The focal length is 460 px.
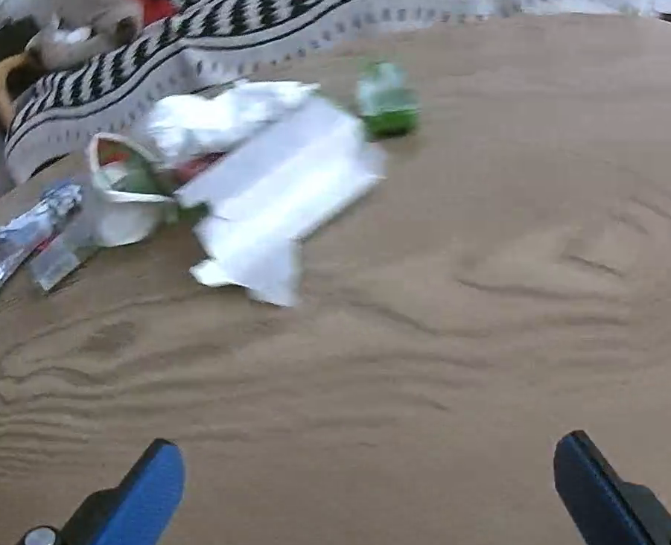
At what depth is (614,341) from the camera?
0.498 feet

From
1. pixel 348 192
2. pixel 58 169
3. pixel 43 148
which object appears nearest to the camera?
pixel 348 192

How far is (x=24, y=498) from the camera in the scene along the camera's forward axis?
177 mm

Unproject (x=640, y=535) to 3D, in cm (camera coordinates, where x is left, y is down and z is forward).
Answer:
(-5.4, 4.6, 5.8)

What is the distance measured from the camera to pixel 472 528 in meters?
0.123

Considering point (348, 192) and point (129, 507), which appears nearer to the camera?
point (129, 507)

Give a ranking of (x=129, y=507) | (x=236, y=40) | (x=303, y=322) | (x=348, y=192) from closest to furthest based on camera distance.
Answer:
(x=129, y=507)
(x=303, y=322)
(x=348, y=192)
(x=236, y=40)

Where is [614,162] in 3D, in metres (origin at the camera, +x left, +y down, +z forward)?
(-0.158, -0.067, 0.223)

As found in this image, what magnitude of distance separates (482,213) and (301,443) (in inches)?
5.54

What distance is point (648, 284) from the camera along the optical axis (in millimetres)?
164

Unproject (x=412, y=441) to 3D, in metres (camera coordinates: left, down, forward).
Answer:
(-0.026, 0.059, 0.151)

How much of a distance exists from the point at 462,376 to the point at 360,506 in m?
0.061

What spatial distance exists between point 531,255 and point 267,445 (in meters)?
0.140

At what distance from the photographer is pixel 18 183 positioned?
3.342ft

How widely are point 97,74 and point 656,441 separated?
1.154 metres

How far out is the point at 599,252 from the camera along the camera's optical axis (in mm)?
183

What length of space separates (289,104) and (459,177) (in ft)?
0.346

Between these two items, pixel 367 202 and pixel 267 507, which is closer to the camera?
pixel 267 507

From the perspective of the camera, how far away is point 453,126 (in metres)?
0.289

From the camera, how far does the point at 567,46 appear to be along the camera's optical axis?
35.3cm

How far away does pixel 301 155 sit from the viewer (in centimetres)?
22.9

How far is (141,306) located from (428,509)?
19.5 cm

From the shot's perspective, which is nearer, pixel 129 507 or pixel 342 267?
pixel 129 507
